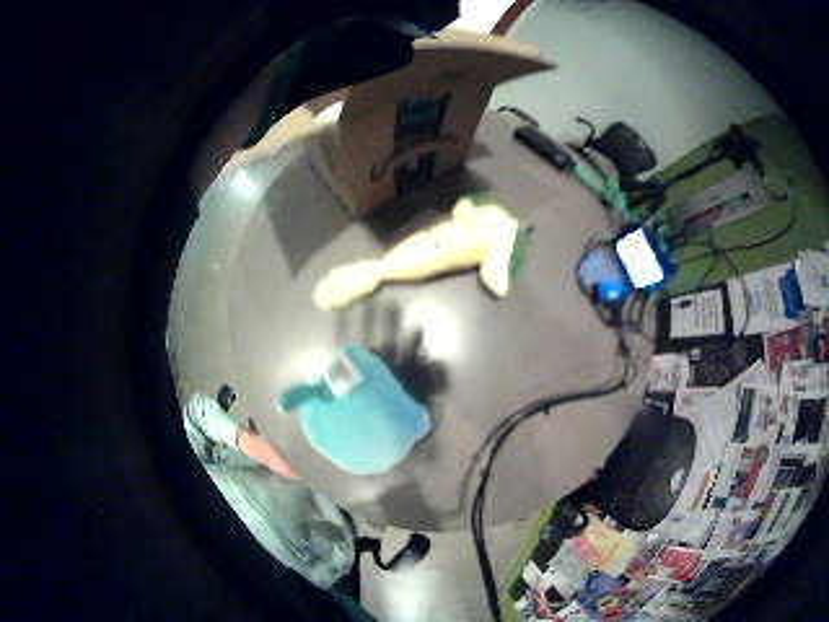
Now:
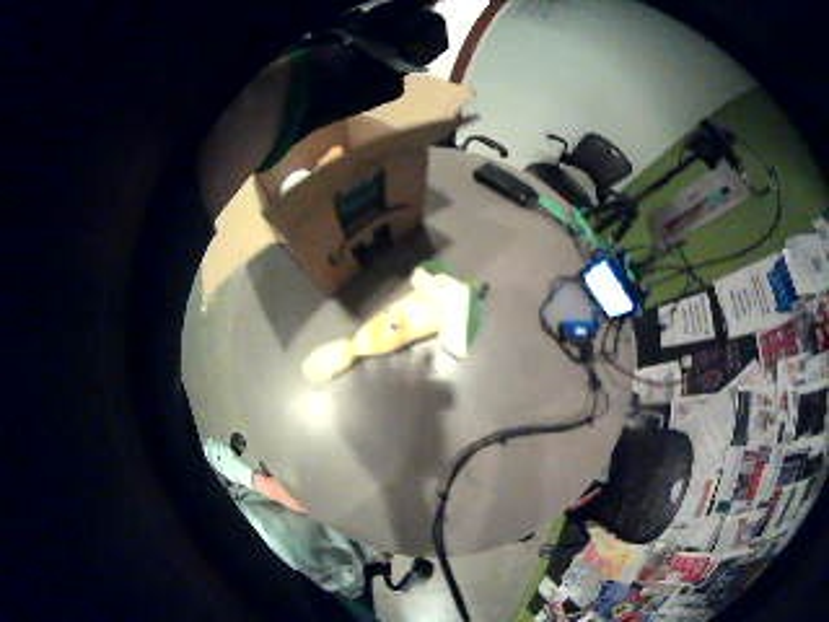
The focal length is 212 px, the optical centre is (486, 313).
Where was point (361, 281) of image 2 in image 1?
[391, 212]
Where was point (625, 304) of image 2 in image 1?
[655, 276]
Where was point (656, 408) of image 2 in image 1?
[660, 396]
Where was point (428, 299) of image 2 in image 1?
[475, 224]
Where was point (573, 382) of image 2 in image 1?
[604, 344]
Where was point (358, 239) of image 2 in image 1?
[404, 160]
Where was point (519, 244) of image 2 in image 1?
[557, 202]
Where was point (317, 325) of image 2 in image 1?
[339, 247]
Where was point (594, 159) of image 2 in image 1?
[620, 147]
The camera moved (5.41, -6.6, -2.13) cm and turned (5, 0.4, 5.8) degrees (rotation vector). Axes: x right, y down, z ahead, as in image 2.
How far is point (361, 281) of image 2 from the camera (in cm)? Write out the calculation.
Same point in image 1: (391, 212)
Lens distortion: too large to triangulate
Depth ≈ 30.8 cm
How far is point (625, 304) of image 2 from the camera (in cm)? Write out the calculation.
Same point in image 1: (655, 276)
Lens distortion: too large to triangulate
Depth ≈ 36.5 cm
